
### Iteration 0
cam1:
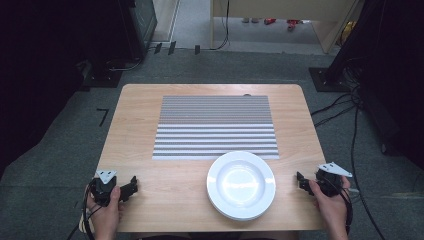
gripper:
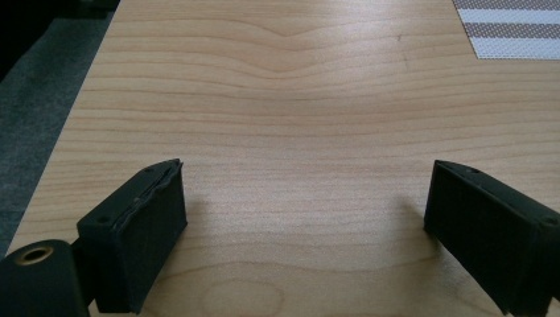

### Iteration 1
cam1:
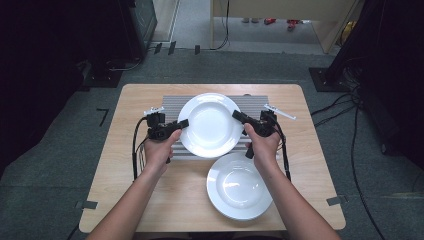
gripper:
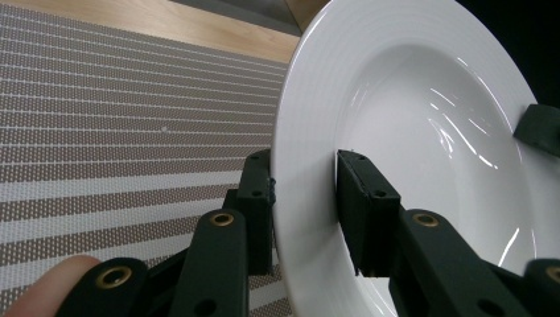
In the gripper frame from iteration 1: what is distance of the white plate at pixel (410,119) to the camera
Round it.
Somewhere near 17 cm.
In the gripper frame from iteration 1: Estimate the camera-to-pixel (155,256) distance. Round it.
About 17 cm.
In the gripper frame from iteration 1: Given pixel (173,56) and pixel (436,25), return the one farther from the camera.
Pixel (173,56) is further away.
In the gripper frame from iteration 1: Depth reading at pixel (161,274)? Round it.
Approximately 6 cm.
